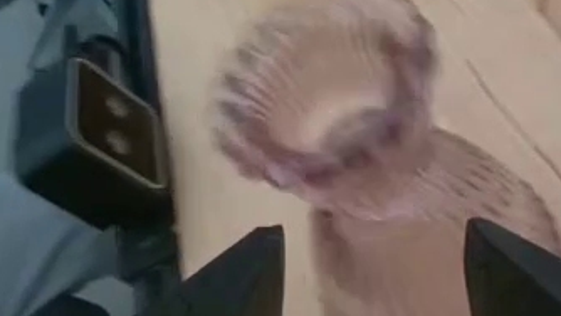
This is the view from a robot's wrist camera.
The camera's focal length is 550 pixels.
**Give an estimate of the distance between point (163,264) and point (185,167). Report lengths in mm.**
41 mm

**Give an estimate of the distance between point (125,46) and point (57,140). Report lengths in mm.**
119 mm

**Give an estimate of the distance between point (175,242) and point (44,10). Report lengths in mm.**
2190 mm

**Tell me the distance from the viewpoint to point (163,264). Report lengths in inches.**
8.0 in

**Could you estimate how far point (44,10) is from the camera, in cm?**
213.6 cm

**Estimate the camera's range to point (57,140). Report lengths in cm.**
17.8 cm

